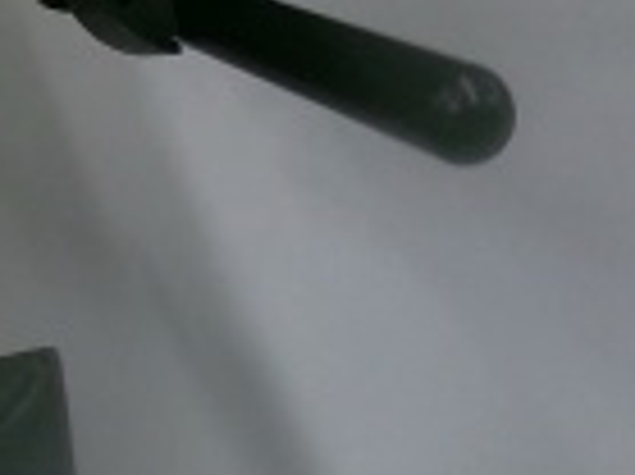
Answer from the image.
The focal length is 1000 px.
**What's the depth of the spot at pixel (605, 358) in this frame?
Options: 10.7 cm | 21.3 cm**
21.3 cm

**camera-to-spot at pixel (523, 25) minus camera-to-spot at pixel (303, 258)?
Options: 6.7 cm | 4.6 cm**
4.6 cm

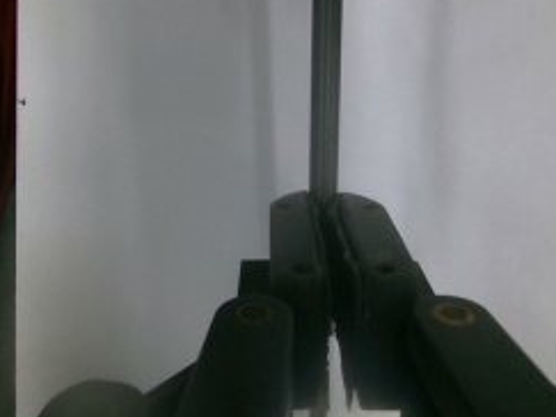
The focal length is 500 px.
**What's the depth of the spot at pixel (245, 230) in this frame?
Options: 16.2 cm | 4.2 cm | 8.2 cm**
16.2 cm

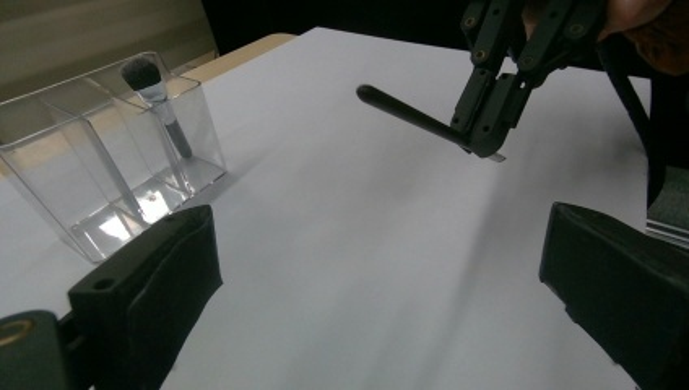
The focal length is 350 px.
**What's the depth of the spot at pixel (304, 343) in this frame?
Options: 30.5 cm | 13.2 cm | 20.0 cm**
20.0 cm

